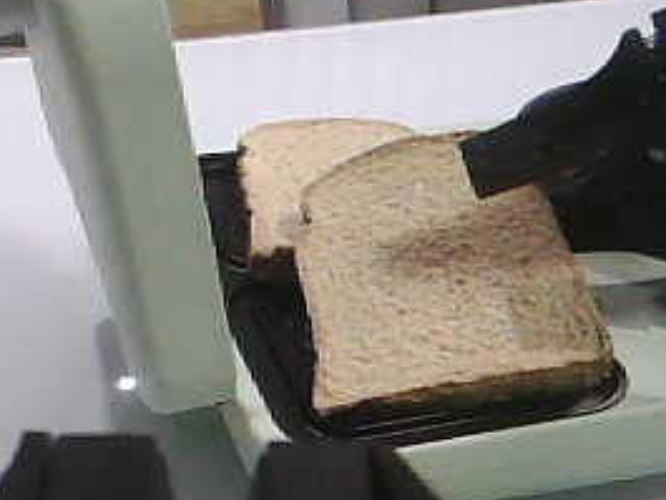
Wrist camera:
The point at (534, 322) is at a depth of 18.6 inches.
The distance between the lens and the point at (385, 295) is 19.0 inches.
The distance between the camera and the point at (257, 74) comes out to 35.3 inches.
